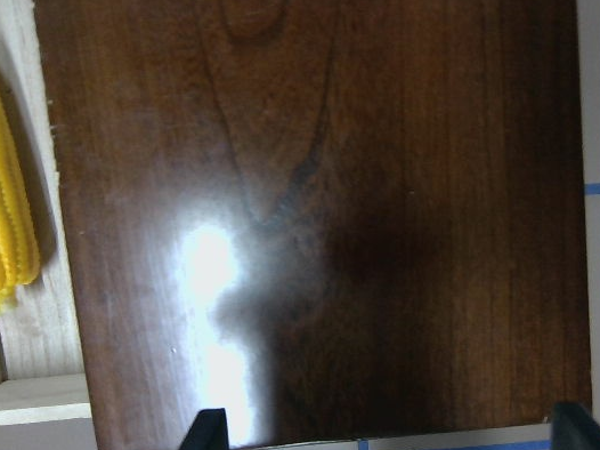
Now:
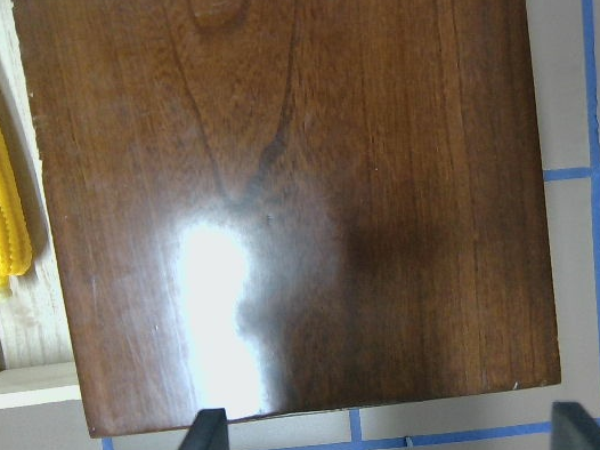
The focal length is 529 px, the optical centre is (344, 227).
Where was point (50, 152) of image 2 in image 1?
[68, 164]
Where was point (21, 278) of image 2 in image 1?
[27, 287]
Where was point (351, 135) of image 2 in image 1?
[387, 156]
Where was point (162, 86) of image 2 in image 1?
[190, 98]
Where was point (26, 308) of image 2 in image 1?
[31, 318]
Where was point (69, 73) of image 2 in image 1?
[90, 80]
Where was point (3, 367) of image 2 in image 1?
[6, 377]
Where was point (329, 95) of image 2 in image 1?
[365, 113]
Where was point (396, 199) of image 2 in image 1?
[431, 224]
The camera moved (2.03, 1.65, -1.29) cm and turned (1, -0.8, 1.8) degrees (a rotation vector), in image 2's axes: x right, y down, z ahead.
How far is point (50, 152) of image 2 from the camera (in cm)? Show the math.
Same point in image 1: (68, 164)
Lens distortion: small
With the camera's turn undone = (68, 164) rotated by (-1, 0.8, -1.8) degrees = (76, 182)
Parallax in y = 182 - 152 = 30 px
Pixels from centre = 182 - 227 = -45 px
Depth = (focal length * move down - pixels from centre * move ahead) / parallax = (529 * 1.65 - (-45) * (-1.29)) / 30 = (872.85 - 58.05) / 30 = 814.8 / 30 = 27.2 cm
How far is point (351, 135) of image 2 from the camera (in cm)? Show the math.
Same point in image 1: (387, 156)
Lens distortion: small
With the camera's turn undone = (387, 156) rotated by (-1, 0.8, -1.8) degrees = (392, 164)
Parallax in x = 392 - 351 = 41 px
Pixels from centre = 392 - 344 = 48 px
Depth = (focal length * move right - pixels from centre * move ahead) / parallax = (529 * 2.03 - 48 * (-1.29)) / 41 = (1073.87 - (-61.92)) / 41 = 1135.79 / 41 = 27.7 cm
